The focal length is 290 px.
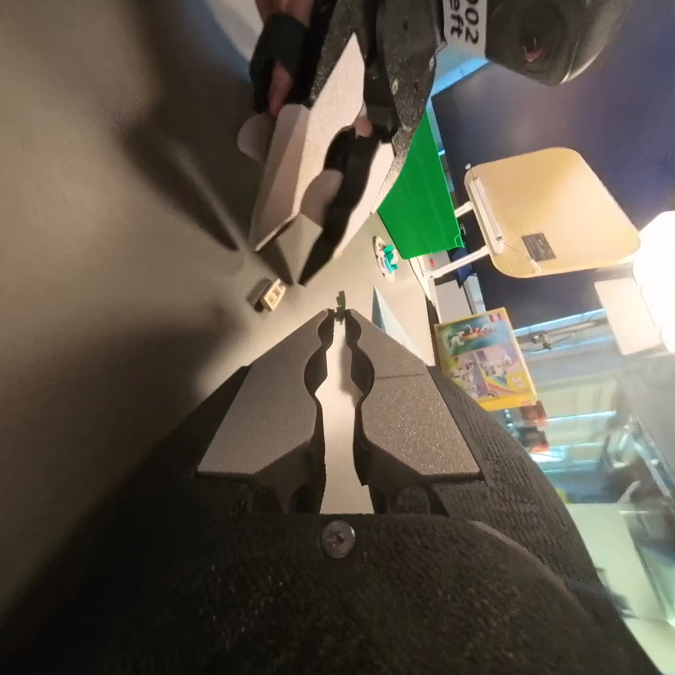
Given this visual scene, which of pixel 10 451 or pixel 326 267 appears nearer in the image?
pixel 10 451

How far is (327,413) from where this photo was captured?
17.6 centimetres

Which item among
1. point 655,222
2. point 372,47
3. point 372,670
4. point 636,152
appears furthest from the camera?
point 636,152

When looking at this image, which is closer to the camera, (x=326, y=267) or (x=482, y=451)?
(x=482, y=451)

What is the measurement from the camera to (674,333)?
0.55 metres

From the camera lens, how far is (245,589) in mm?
45

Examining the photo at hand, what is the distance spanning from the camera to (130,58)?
11.7 centimetres

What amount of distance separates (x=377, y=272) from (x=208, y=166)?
243 mm

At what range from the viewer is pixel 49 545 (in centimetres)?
6.4

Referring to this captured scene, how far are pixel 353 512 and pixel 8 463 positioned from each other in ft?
0.51

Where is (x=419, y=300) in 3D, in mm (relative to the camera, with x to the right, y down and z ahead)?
(162, -74, 572)

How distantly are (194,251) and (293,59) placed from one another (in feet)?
0.32

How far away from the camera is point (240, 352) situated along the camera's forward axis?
12.8 centimetres

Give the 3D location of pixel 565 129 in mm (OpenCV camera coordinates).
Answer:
(1015, -927, 1278)

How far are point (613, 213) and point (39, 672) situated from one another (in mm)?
795

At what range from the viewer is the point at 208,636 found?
40 mm

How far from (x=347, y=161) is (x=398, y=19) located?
0.207 feet

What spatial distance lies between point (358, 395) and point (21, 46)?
21.4cm

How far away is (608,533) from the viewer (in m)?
4.51

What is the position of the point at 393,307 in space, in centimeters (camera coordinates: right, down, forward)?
(7.4, -4.0, 38.1)

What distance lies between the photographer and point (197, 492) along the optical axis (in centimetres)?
6.1

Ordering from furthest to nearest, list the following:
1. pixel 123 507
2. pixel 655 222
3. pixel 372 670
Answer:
pixel 655 222 > pixel 123 507 > pixel 372 670

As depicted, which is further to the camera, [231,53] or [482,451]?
[231,53]
